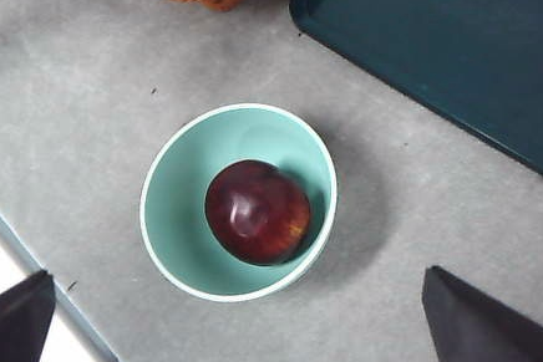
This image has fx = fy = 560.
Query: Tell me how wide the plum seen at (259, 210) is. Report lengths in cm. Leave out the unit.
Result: 6.4
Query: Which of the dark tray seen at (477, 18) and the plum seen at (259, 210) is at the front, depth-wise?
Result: plum
